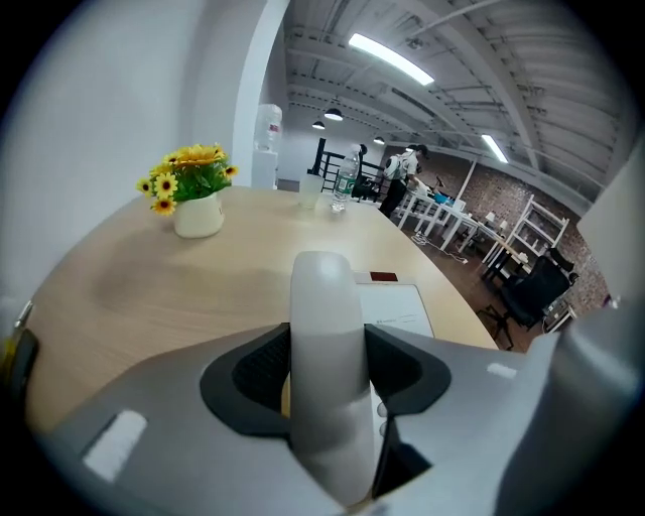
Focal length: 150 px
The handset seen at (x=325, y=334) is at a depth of 8.4 cm.
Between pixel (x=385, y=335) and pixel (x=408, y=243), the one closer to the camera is pixel (x=385, y=335).
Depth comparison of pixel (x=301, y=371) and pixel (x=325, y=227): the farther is pixel (x=325, y=227).
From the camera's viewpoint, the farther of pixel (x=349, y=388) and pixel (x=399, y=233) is pixel (x=399, y=233).
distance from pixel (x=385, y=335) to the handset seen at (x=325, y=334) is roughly 3.5 cm
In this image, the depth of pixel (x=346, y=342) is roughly 8.2 cm.
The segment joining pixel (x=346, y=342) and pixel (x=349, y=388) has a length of 2.7 cm.
